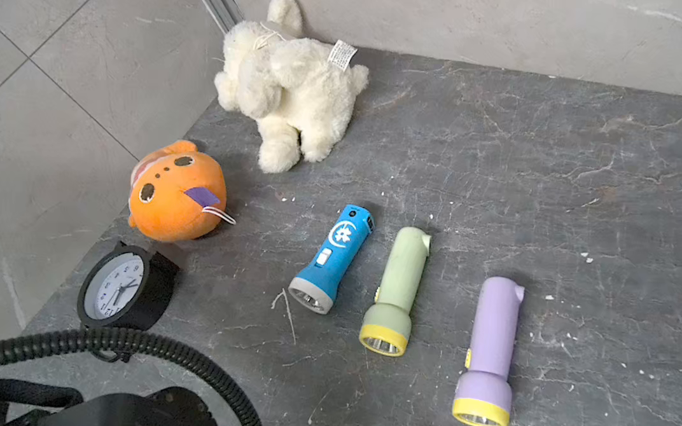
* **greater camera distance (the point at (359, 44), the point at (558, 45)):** point at (359, 44)
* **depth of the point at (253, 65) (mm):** 543
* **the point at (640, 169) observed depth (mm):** 398
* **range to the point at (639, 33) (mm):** 422
